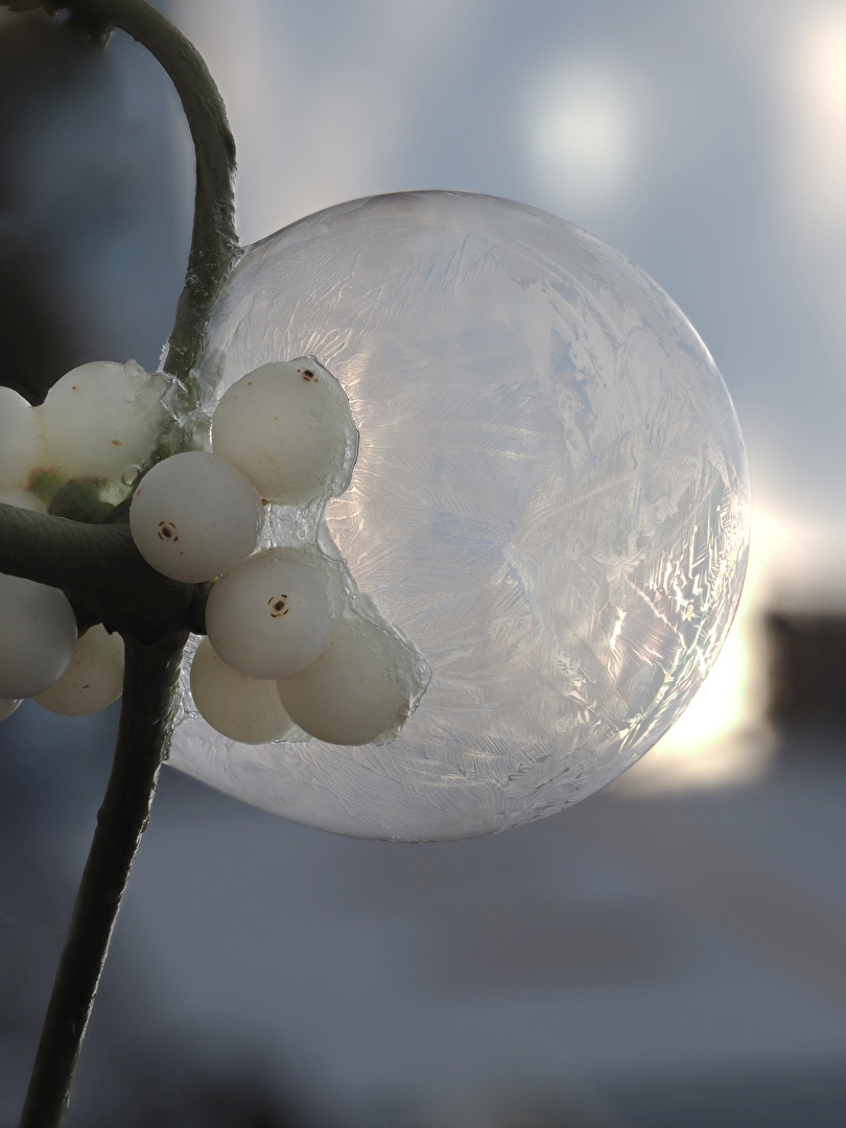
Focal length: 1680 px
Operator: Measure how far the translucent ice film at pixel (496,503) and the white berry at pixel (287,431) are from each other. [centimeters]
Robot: About 1.8cm
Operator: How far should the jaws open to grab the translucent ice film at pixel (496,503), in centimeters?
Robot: About 4.5cm
